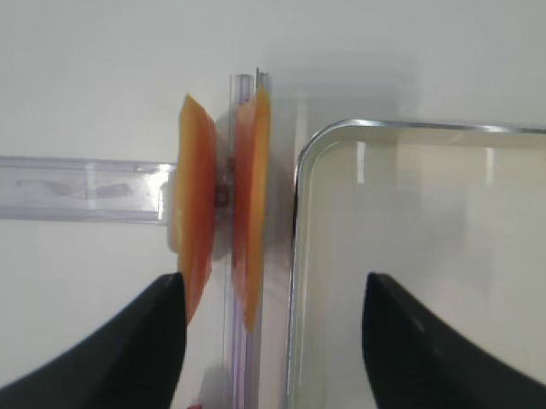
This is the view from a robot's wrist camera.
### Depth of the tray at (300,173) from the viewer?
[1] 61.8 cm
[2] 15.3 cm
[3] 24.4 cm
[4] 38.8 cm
[3] 24.4 cm

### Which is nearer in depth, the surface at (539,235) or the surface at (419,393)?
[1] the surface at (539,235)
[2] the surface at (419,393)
[2] the surface at (419,393)

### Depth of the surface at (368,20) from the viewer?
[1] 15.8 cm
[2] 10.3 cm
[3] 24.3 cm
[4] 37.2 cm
[3] 24.3 cm

